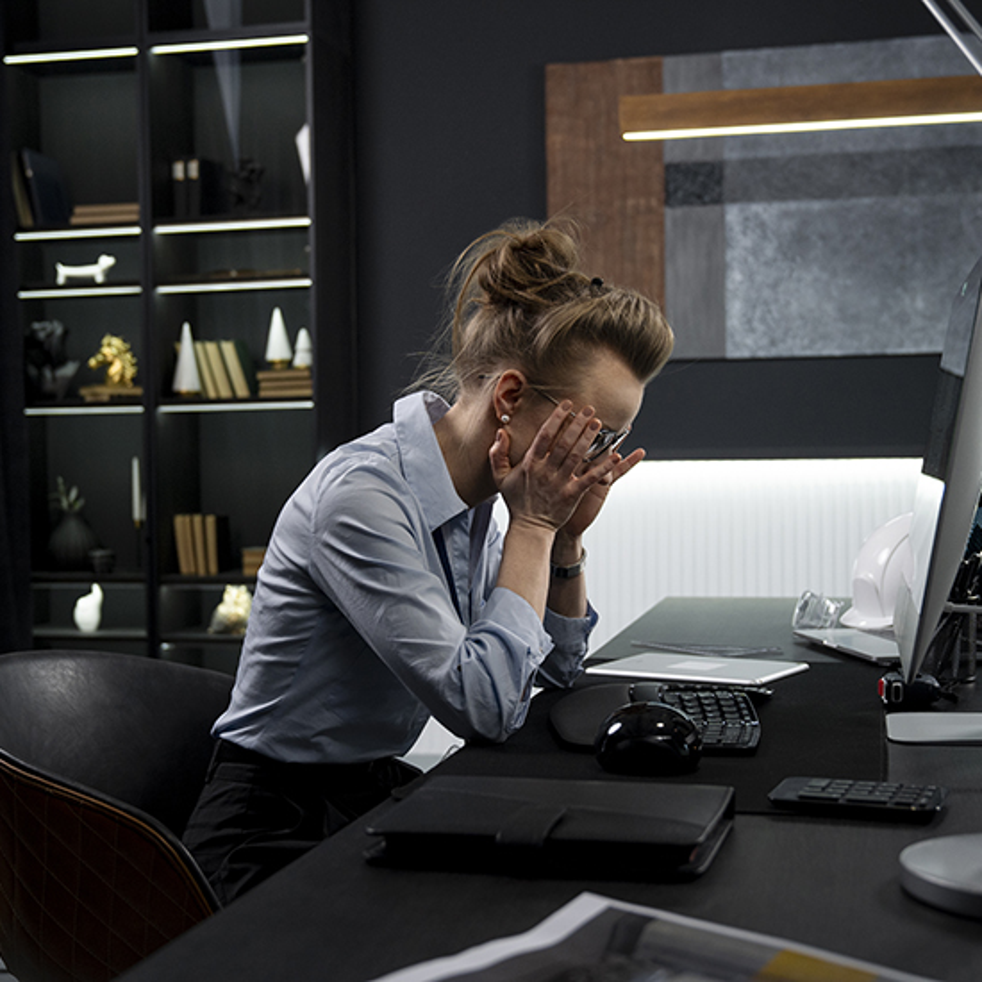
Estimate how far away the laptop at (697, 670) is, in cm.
159.9
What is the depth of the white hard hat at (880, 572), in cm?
175.4
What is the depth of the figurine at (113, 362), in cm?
401.6
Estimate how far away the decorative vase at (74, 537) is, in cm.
408.2
